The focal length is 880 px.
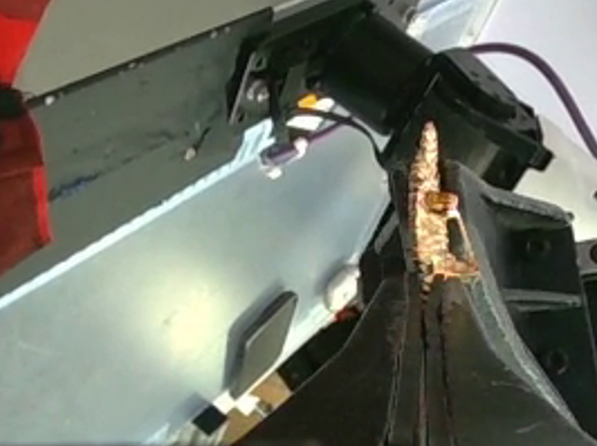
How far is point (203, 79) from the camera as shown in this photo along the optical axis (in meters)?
0.468

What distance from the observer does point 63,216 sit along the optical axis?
0.444 meters

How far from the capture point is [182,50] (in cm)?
43.3

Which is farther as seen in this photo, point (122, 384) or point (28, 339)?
point (122, 384)

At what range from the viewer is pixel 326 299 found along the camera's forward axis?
100.6 centimetres

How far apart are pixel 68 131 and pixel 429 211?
27.5 cm

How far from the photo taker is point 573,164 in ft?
1.596

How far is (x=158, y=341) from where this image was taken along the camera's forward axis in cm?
67.2

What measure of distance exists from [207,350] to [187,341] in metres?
0.066

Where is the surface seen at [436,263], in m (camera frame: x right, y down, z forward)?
(0.023, 0.007, 0.148)

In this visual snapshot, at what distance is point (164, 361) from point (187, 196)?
0.712 ft

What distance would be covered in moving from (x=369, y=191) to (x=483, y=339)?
0.786 metres

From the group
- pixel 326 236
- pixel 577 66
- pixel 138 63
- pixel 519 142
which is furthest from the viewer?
pixel 326 236

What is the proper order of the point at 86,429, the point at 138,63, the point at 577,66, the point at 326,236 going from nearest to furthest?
the point at 138,63
the point at 86,429
the point at 577,66
the point at 326,236

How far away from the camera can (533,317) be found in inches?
8.98

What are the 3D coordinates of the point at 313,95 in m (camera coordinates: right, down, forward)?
(0.010, -0.083, 0.570)

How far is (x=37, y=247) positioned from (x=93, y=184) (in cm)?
10.5

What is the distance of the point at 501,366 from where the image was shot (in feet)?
0.325

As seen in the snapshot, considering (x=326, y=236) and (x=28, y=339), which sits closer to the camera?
(x=28, y=339)

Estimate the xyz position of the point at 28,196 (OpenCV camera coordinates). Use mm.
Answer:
(-97, -10, 334)

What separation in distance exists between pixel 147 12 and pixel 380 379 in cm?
32.4

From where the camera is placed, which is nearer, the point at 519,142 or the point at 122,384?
the point at 519,142

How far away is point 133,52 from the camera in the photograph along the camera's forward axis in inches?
15.99
